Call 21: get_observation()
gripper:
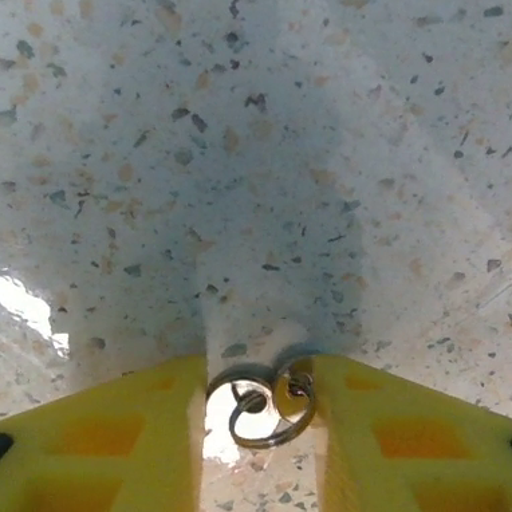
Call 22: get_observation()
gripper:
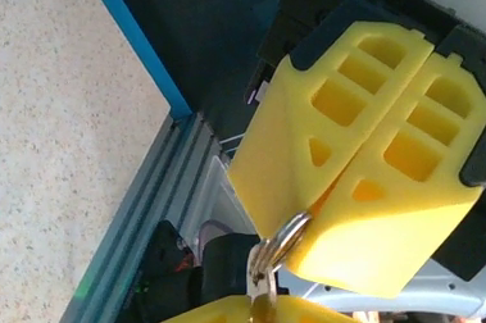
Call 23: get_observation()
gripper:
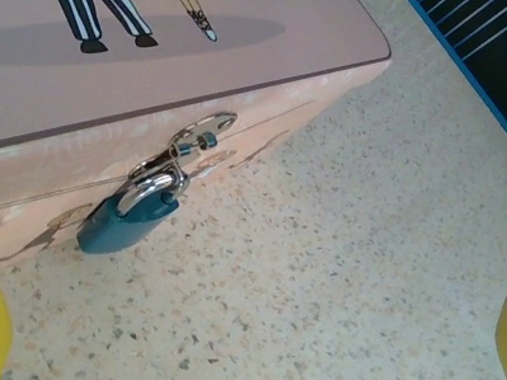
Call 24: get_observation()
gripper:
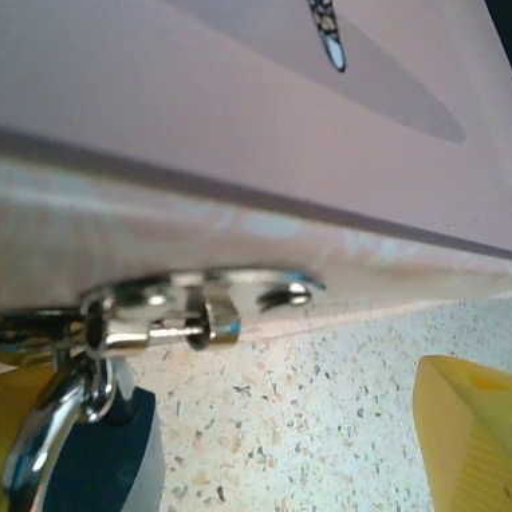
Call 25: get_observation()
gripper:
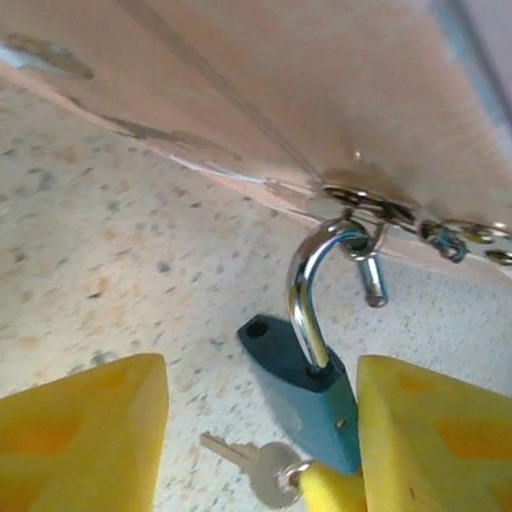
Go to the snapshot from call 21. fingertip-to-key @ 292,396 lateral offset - 0.6 centimetres right
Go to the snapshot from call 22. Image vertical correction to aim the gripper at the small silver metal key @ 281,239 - Up
